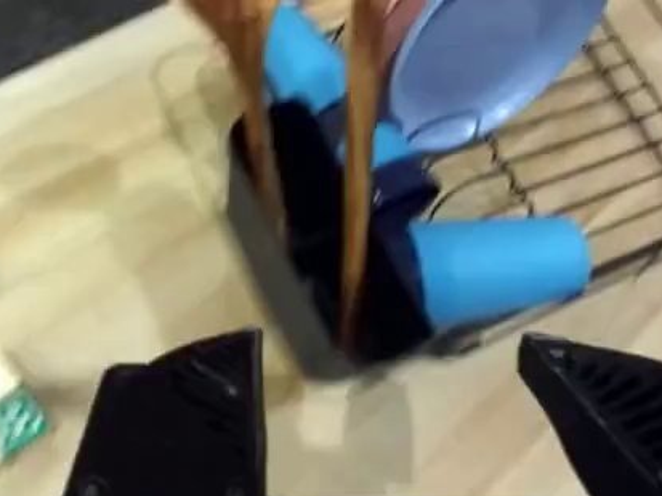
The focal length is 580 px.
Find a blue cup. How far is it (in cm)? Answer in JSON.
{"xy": [500, 264], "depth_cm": 34.3}
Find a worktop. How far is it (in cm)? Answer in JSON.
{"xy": [76, 209], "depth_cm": 41.3}
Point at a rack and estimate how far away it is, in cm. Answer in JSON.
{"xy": [589, 145], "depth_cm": 51.5}
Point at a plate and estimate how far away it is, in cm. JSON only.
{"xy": [484, 65], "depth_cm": 43.4}
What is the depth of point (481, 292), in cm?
34.3
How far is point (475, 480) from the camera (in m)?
0.405
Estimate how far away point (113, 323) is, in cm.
39.4
